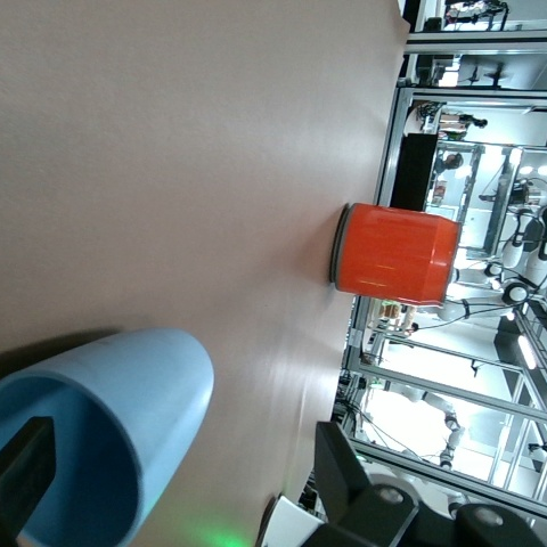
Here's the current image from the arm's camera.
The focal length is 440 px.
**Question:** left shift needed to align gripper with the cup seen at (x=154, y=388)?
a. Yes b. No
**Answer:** a.

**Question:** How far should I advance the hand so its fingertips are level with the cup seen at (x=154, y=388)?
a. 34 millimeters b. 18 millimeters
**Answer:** b.

